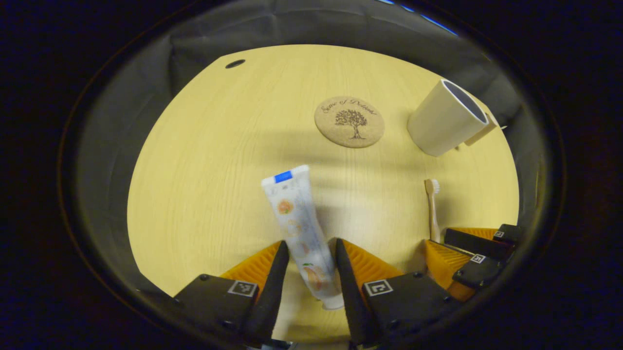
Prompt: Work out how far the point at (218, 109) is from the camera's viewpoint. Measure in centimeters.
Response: 20.3 centimeters

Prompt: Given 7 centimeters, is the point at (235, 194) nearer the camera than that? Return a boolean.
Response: false

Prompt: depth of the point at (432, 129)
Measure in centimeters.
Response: 13.9 centimeters

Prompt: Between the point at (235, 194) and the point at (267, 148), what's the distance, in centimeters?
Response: 7.1 centimeters

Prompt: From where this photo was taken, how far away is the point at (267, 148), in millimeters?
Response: 176 millimeters

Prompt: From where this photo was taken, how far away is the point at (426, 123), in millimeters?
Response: 145 millimeters

